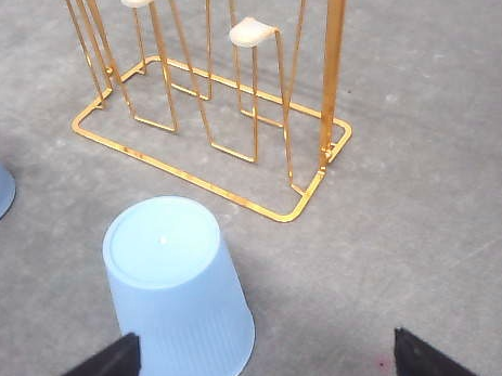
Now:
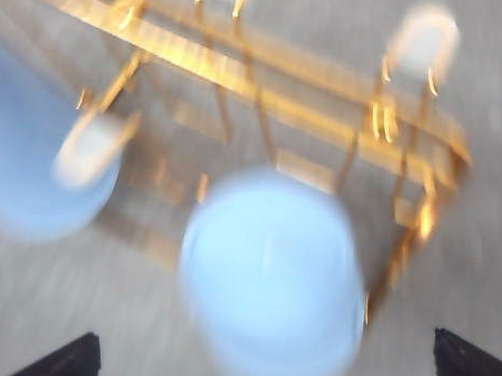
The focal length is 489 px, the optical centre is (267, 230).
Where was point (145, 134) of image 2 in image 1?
[149, 102]
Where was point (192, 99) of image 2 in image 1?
[184, 84]
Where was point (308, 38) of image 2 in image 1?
[266, 59]
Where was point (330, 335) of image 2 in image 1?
moved
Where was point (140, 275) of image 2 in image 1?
[136, 177]
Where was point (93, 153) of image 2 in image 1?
out of view
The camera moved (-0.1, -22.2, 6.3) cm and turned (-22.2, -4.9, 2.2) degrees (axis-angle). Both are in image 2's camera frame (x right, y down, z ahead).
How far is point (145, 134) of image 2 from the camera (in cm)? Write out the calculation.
Same point in image 1: (149, 102)
Lens distortion: small
With the camera's turn undone = (149, 102) rotated by (22.2, 4.9, -2.2) degrees = (164, -126)
Disparity in y = -126 - 134 = -260 px
Pixels from centre = -126 - 230 = -356 px
Depth = (focal length * move down - pixels from centre * move ahead) / disparity = (489 * (-22.2) - (-356) * 6.3) / (-260) = (-10855.8 - (-2242.8)) / (-260) = -8613 / (-260) = 33.1 cm
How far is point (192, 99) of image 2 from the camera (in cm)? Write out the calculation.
Same point in image 1: (184, 84)
Lens distortion: small
With the camera's turn undone = (184, 84) rotated by (22.2, 4.9, -2.2) degrees = (202, -156)
Disparity in y = -156 - 99 = -255 px
Pixels from centre = -156 - 230 = -386 px
Depth = (focal length * move down - pixels from centre * move ahead) / disparity = (489 * (-22.2) - (-386) * 6.3) / (-255) = (-10855.8 - (-2431.8)) / (-255) = -8424 / (-255) = 33.0 cm
